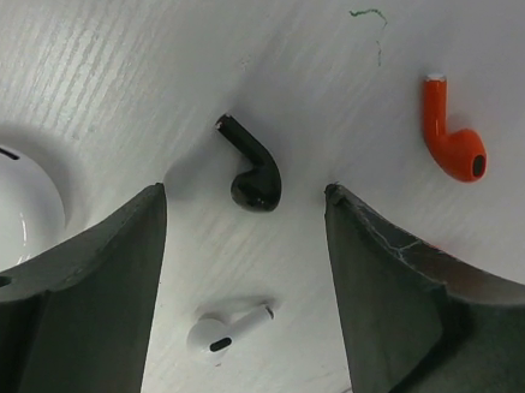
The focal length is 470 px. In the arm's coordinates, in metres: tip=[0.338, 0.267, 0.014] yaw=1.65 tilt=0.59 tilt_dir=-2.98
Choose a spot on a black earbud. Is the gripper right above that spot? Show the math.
Black earbud: at (257, 188)
Spot straight below the gripper: (245, 193)
Gap right in the picture ≈ 0.004 m
Gap up in the picture ≈ 0.005 m
Picture right, in the arm's axes = (cos(yaw), sin(yaw)) = (cos(1.65), sin(1.65)) = (-0.079, 0.997)
Picture up, in the arm's axes = (-sin(yaw), cos(yaw)) = (-0.997, -0.079)
Move = gap right × picture right + gap up × picture up = 0.004 × (-0.079, 0.997) + 0.005 × (-0.997, -0.079) = (-0.005, 0.004) m
Target = tip + move = (0.338, 0.267) + (-0.005, 0.004) = (0.333, 0.271) m
Length of the move = √((-0.005)² + 0.004²) = 0.006 m
Lined up (within 0.02 m)? 0.006 < 0.02, so yes
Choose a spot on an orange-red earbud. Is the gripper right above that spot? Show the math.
Orange-red earbud: at (458, 152)
Spot straight below the gripper: (245, 193)
Gap right in the picture ≈ 0.061 m
Gap up in the picture ≈ 0.018 m
Picture right, in the arm's axes = (cos(yaw), sin(yaw)) = (cos(1.65), sin(1.65)) = (-0.079, 0.997)
Picture up, in the arm's axes = (-sin(yaw), cos(yaw)) = (-0.997, -0.079)
Move = gap right × picture right + gap up × picture up = 0.061 × (-0.079, 0.997) + 0.018 × (-0.997, -0.079) = (-0.023, 0.059) m
Target = tip + move = (0.338, 0.267) + (-0.023, 0.059) = (0.315, 0.326) m
Length of the move = √((-0.023)² + 0.059²) = 0.063 m
Lined up (within 0.02 m)? 0.063 ≥ 0.02, so no
